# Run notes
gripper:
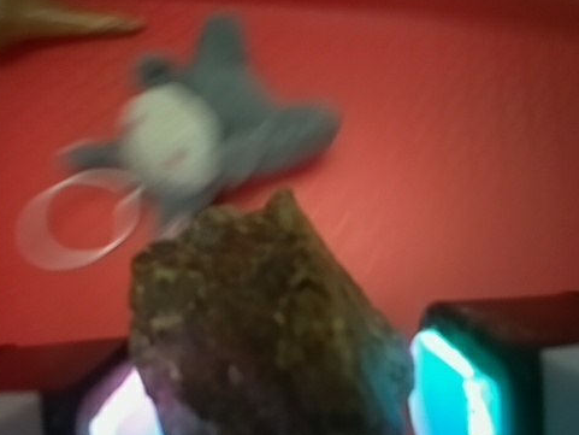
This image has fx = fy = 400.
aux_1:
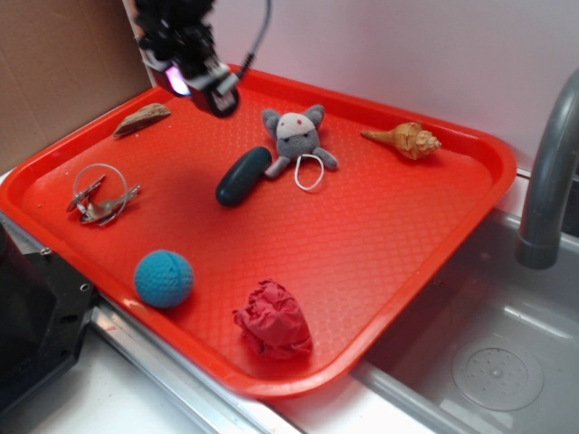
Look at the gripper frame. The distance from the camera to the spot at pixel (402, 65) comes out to one hundred sixty-three millimetres.
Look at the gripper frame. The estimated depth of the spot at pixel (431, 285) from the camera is one hundred forty-five millimetres.
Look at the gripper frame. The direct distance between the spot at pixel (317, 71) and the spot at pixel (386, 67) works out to twenty-nine millimetres.
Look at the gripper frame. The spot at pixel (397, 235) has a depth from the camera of one hundred fifty millimetres.
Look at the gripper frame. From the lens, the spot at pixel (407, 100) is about one hundred sixty millimetres away.
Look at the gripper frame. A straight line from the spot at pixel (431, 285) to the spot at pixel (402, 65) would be ninety millimetres long.
